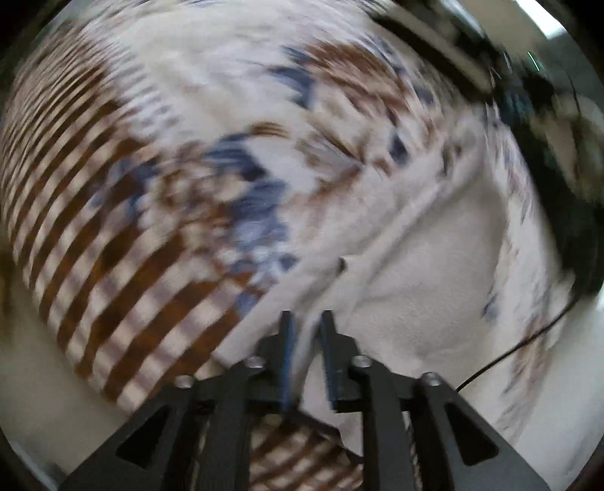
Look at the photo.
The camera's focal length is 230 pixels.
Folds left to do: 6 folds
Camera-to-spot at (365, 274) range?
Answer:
16.0 cm
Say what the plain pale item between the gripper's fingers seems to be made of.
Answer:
Soft fabric
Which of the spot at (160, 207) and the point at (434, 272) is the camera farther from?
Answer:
the point at (434, 272)
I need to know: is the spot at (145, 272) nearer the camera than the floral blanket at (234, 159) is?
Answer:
yes
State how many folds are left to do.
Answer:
There are 6 folds left to do.
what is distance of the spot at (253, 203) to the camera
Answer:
15.1 cm
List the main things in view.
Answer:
Black gripper, patterned cloth, plain pale cloth, dark cable
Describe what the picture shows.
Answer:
A black two-fingered gripper reaches over a plain pale cloth lying on a larger cloth with flowers and checks, in a slightly blurry view.
